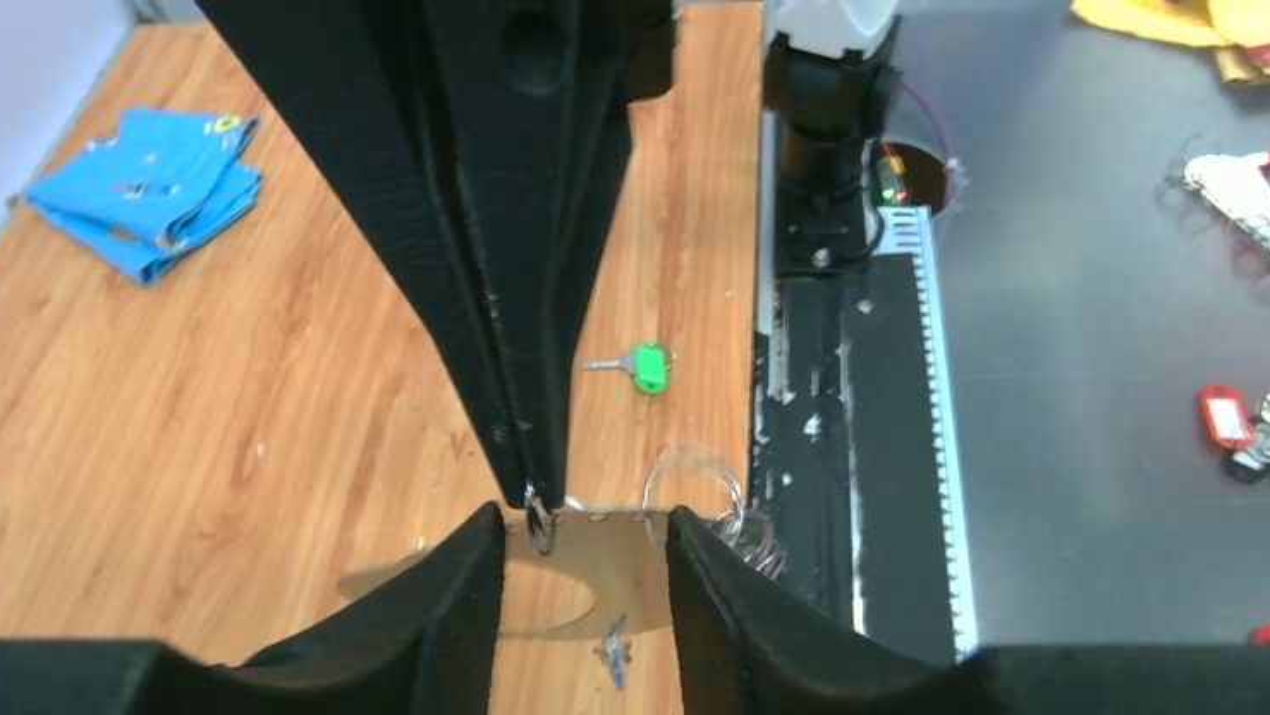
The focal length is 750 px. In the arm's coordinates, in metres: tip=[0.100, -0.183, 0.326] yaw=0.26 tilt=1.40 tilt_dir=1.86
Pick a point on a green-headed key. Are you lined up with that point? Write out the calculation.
Green-headed key: at (640, 365)
Where the gripper would land if lowered vertically: (583, 512)
Offset right in the image ≈ -0.012 m, after correcting for the viewing angle (in raw pixels, the point is right of the landing spot)
Offset up in the image ≈ 0.242 m
Image right, in the arm's axes = (cos(yaw), sin(yaw)) = (cos(0.26), sin(0.26)) = (0.966, 0.257)
Image up, in the arm's axes = (-sin(yaw), cos(yaw)) = (-0.257, 0.966)
Move = offset right * image right + offset up * image up = -0.012 * (0.966, 0.257) + 0.242 * (-0.257, 0.966) = (-0.074, 0.231) m
Goal = tip + move = (0.100, -0.183) + (-0.074, 0.231) = (0.026, 0.048) m
Length of the move = sqrt((-0.074)^2 + 0.231^2) = 0.243 m
Lined up (within 0.02 m)? 0.243 >= 0.02, so no
